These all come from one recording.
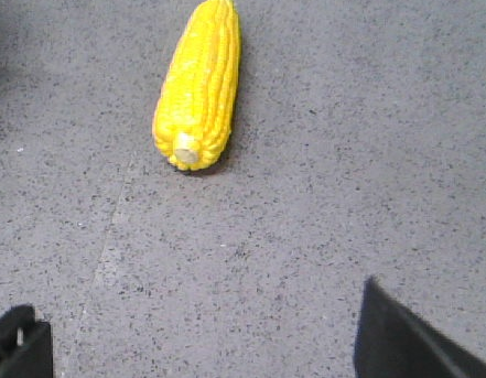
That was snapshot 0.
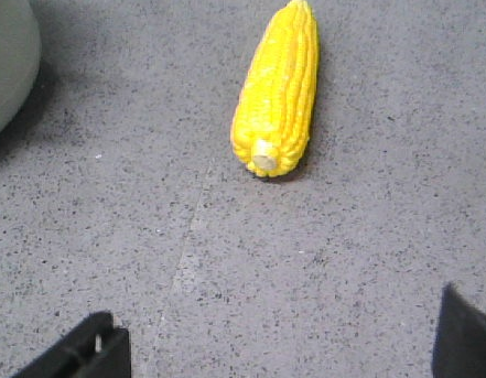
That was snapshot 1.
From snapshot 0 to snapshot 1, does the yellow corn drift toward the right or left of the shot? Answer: right
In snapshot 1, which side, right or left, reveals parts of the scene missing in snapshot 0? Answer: left
